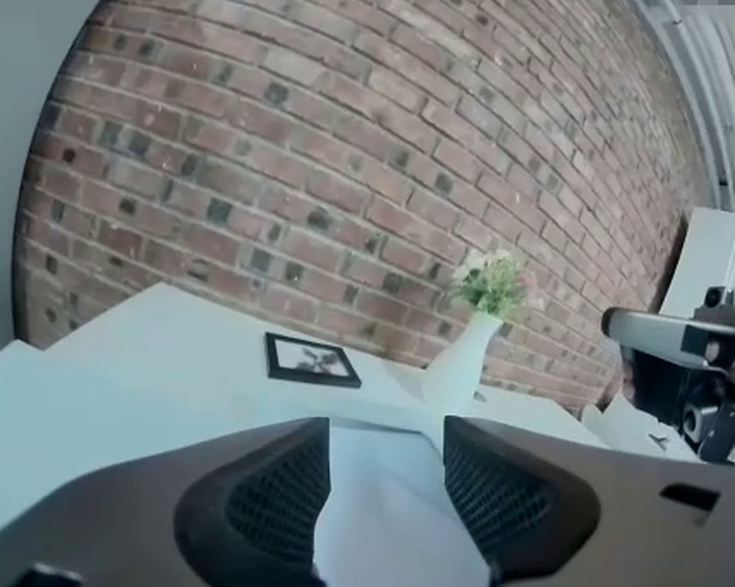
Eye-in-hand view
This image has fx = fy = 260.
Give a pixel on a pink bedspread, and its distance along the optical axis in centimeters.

Not in the image

Find the brick wall. Give the pixel, then the depth in centimeters.

[358, 115], 44.0 cm

